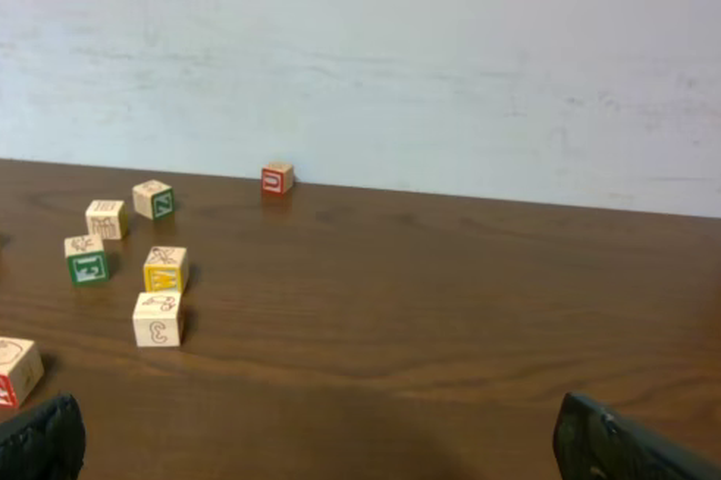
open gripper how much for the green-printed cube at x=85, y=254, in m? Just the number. 0.029
